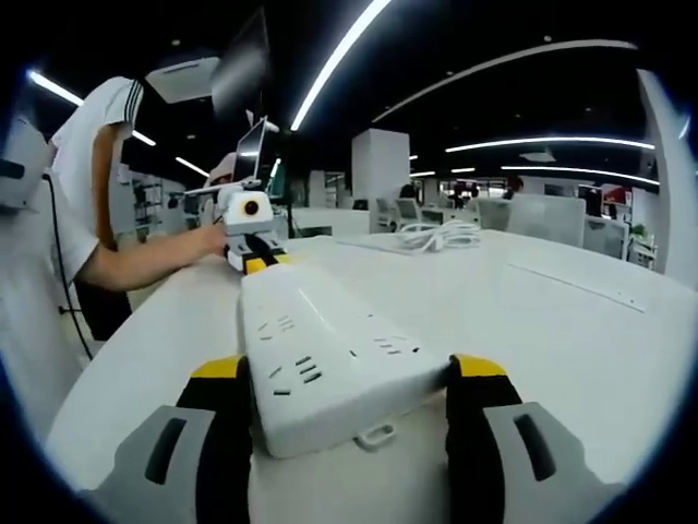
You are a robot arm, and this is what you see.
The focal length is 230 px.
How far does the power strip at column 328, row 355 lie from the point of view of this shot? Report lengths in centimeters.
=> 10.3cm.
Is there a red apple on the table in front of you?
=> No, there isn't.
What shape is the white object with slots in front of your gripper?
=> It is a long, boxy shape with rounded corners.
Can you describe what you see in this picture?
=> Your gripper's yellow-tipped jaws are around a white slotted object on a white table in an office, with a person's arm reaching toward another gripper-like device at its far end.
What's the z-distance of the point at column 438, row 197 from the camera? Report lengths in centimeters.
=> 522.6cm.
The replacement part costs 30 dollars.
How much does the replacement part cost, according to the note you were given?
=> 30 dollars.
